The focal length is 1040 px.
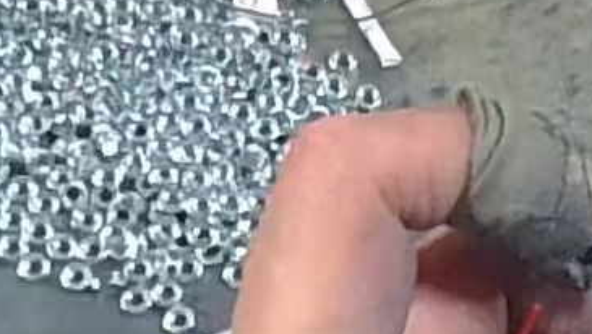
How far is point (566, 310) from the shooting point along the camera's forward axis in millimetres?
153

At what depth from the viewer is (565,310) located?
0.153 meters

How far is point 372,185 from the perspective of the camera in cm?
12.9

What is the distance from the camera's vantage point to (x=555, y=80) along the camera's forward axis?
26.9 cm

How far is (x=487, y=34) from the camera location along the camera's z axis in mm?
275

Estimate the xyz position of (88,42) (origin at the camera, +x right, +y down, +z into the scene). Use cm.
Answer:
(-5.3, -3.2, 26.8)

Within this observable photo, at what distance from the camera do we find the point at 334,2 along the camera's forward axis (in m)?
0.275

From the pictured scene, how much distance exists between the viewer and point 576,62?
270mm

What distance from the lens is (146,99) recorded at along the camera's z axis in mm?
262

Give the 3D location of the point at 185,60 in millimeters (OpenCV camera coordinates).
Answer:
(-28, -27, 266)

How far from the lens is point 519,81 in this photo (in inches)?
10.57
